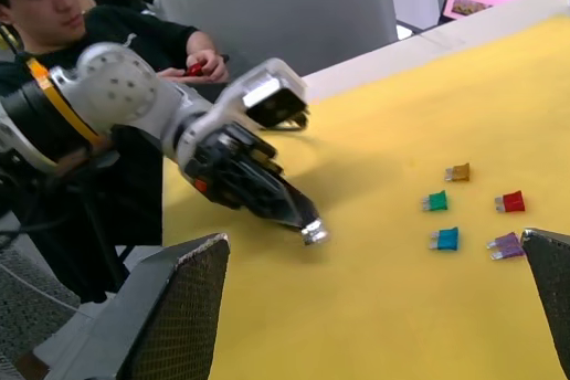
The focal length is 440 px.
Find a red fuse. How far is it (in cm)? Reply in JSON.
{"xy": [512, 202], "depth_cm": 28.4}
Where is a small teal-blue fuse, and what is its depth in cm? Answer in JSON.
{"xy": [445, 241], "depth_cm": 27.5}
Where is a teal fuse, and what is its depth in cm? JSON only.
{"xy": [436, 202], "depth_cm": 30.5}
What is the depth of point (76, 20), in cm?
87.5
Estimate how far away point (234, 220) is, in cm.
35.5
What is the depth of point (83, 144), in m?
0.345
